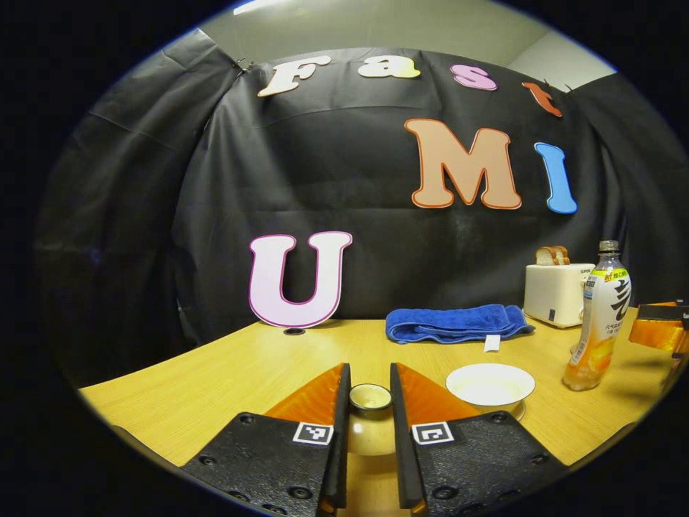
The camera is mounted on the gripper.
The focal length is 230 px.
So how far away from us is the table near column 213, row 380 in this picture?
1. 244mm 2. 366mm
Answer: 1.
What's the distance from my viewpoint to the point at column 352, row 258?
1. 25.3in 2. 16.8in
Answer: 1.
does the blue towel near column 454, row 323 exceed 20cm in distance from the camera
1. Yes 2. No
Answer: 1.
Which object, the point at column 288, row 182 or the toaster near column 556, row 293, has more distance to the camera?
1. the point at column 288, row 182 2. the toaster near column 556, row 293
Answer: 1.
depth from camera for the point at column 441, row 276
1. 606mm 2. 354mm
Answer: 1.
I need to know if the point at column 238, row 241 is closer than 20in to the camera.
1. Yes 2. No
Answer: 2.
